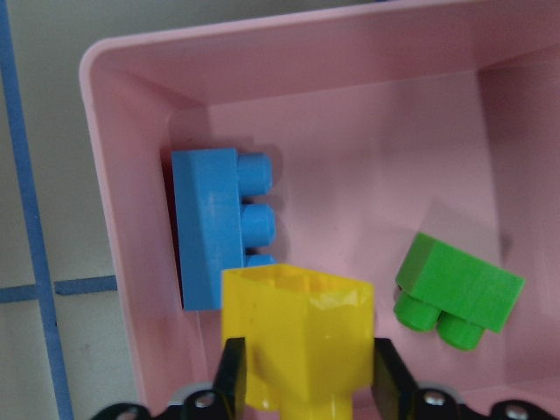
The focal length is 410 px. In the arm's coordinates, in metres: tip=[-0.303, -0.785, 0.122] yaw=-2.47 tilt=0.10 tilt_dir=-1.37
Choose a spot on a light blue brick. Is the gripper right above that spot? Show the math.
Light blue brick: at (211, 227)
Going straight down, the gripper lands at: (313, 357)
Error right in the image ≈ -0.050 m
Error up in the image ≈ 0.048 m
Image right, in the arm's axes = (cos(yaw), sin(yaw)) = (cos(-2.47), sin(-2.47)) = (-0.783, -0.622)
Image up, in the arm's axes = (-sin(yaw), cos(yaw)) = (0.622, -0.783)
Move = error right · image right + error up · image up = -0.050 · (-0.783, -0.622) + 0.048 · (0.622, -0.783) = (0.069, -0.006) m
Target = tip + move = (-0.303, -0.785) + (0.069, -0.006) = (-0.234, -0.791) m
Distance to move = √(0.069² + (-0.006)²) = 0.069 m
Lined up (within 0.02 m)? 0.069 ≥ 0.02, so no
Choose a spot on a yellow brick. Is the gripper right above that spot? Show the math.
Yellow brick: at (297, 336)
Going straight down, the gripper lands at: (313, 357)
Error right in the image ≈ -0.008 m
Error up in the image ≈ 0.018 m
Image right, in the arm's axes = (cos(yaw), sin(yaw)) = (cos(-2.47), sin(-2.47)) = (-0.783, -0.622)
Image up, in the arm's axes = (-sin(yaw), cos(yaw)) = (0.622, -0.783)
Move = error right · image right + error up · image up = -0.008 · (-0.783, -0.622) + 0.018 · (0.622, -0.783) = (0.017, -0.009) m
Target = tip + move = (-0.303, -0.785) + (0.017, -0.009) = (-0.286, -0.794) m
Distance to move = √(0.017² + (-0.009)²) = 0.019 m
Lined up (within 0.02 m)? 0.019 < 0.02, so yes
